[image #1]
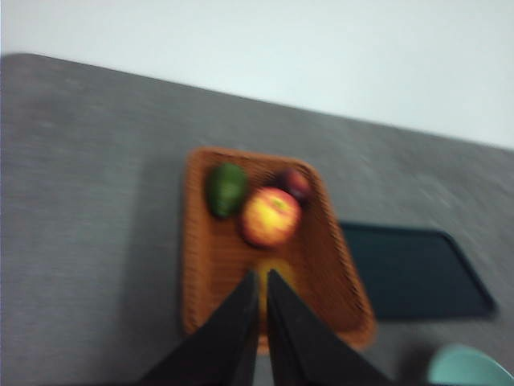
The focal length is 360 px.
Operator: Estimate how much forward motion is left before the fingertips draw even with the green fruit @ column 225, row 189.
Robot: Roughly 32.9 cm.
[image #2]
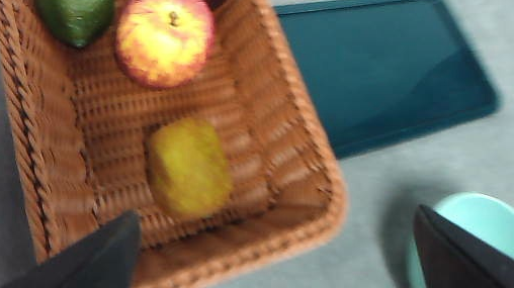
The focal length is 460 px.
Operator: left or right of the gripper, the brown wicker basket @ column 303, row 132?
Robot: Right.
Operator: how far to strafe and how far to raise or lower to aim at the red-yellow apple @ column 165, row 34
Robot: 7.8 cm left / 1.0 cm up.
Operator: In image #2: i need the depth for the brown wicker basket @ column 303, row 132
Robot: Roughly 34.4 cm.
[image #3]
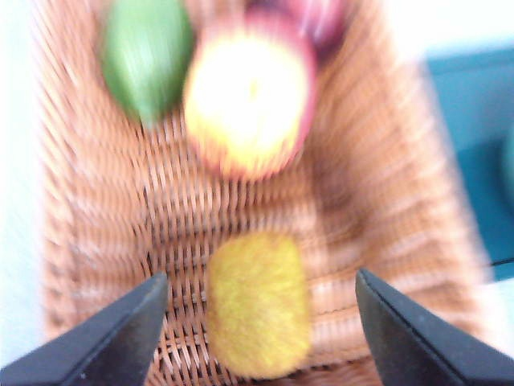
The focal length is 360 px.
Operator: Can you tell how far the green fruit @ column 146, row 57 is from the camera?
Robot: Roughly 20.8 cm.
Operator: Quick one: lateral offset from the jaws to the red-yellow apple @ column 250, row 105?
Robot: 0.8 cm left.
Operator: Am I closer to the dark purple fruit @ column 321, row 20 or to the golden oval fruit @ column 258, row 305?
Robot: The golden oval fruit.
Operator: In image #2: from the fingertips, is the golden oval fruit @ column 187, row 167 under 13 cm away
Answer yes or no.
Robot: No.
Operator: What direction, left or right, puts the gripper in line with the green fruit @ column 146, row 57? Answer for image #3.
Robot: Left.
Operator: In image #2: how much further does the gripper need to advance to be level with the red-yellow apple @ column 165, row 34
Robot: Roughly 20.7 cm.
